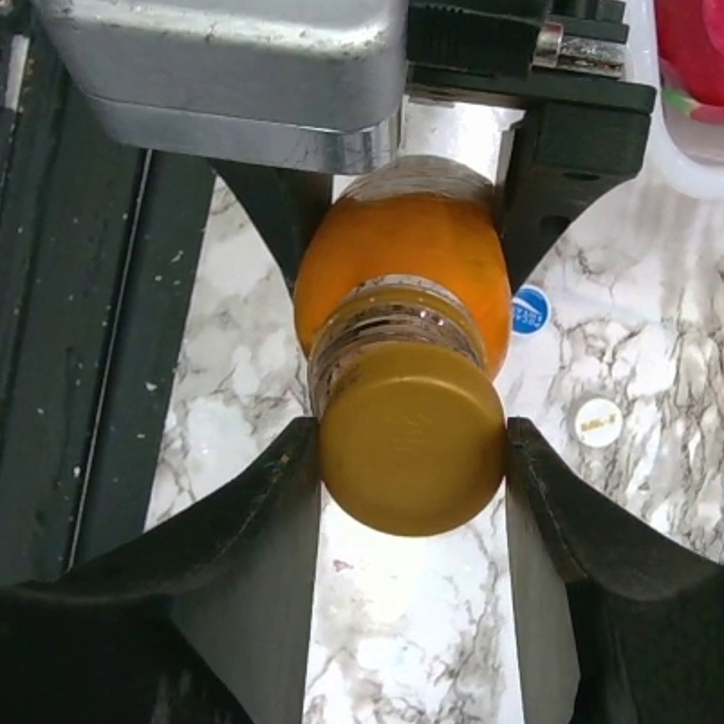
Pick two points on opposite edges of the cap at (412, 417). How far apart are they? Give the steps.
Physical size: about 4.1 cm
Endpoints: (412, 343), (412, 535)
Size in pixels = 535 - 343 = 192 px
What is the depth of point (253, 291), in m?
0.376
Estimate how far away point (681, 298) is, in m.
0.410
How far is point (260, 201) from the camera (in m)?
0.180
